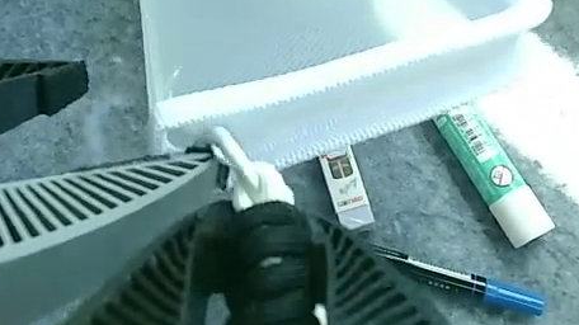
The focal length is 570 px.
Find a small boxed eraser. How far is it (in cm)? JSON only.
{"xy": [339, 165], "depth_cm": 26.3}
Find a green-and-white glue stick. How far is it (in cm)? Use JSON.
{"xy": [514, 206], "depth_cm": 25.0}
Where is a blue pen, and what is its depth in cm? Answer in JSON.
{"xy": [494, 292], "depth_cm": 24.4}
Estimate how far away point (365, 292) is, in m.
0.099
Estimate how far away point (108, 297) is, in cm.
9.4
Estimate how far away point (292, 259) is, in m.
0.112
